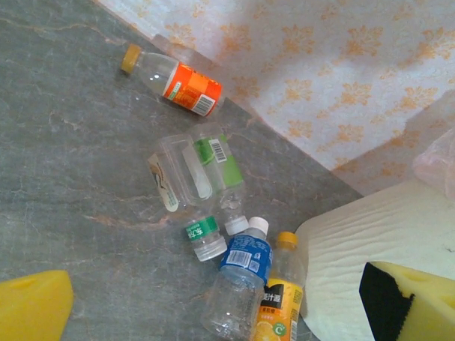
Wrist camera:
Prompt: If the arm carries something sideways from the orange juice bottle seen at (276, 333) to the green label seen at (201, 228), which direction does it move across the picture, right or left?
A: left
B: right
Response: A

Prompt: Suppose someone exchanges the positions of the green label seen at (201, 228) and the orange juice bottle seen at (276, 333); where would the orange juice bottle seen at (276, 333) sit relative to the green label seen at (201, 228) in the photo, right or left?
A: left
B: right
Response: A

